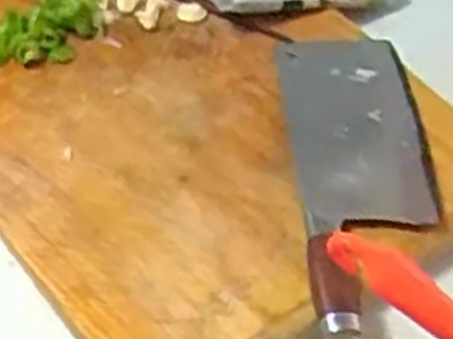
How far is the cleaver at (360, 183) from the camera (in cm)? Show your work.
Endpoints: (313, 43), (357, 333)
True span ≈ 22.0 cm
Span in the image = sqrt((357 - 313)^2 + (333 - 43)^2) = 293 px
Focal length ≈ 920 px
Depth = focal length * true span / span in the image = 920 * 22.0 / 293 = 69.1 cm
